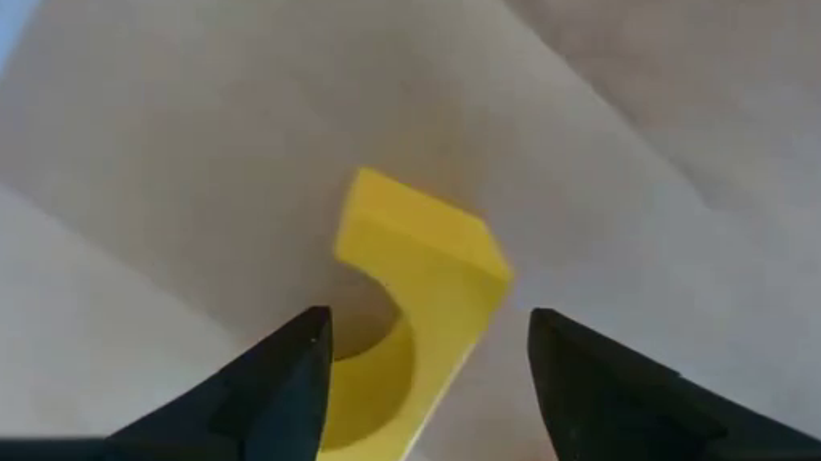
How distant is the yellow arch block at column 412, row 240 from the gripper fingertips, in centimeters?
3 cm

